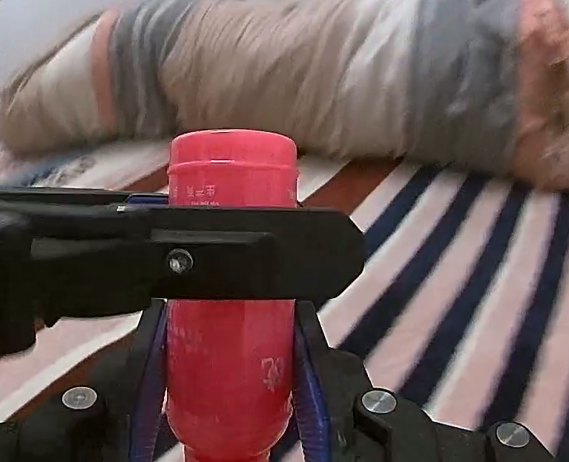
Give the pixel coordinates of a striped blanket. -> 520,286
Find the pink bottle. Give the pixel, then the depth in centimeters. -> 227,360, 9.6 cm
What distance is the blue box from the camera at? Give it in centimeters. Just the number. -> Not visible
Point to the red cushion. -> No red cushion in view
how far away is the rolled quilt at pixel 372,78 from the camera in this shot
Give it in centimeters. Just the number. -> 58.2
